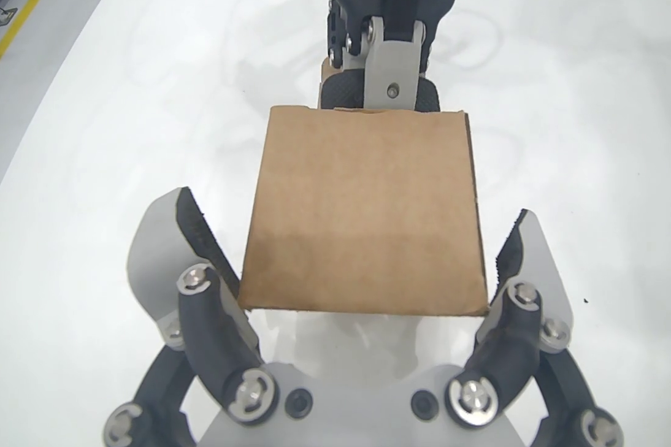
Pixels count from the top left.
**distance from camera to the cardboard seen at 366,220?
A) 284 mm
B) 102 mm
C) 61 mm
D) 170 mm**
B

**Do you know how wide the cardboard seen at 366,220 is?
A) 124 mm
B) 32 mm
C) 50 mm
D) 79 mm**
D

